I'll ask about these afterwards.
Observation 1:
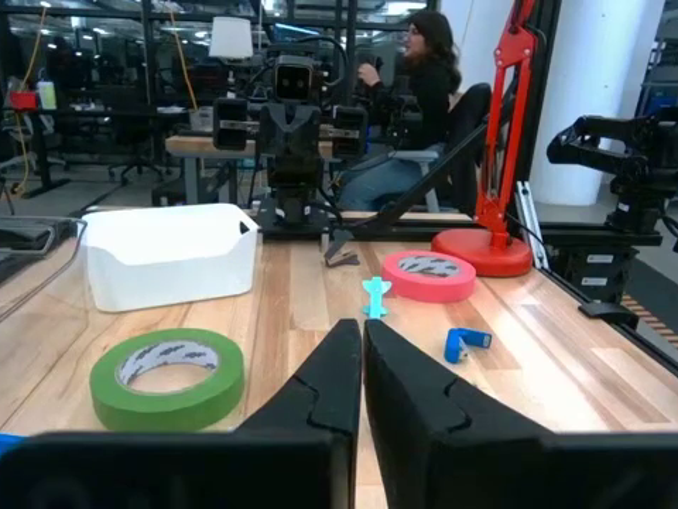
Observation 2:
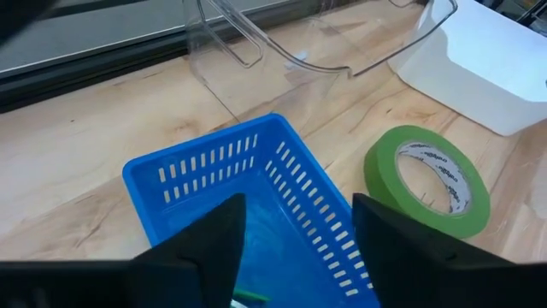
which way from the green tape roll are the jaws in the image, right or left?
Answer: Left
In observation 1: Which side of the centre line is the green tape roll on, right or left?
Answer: Left
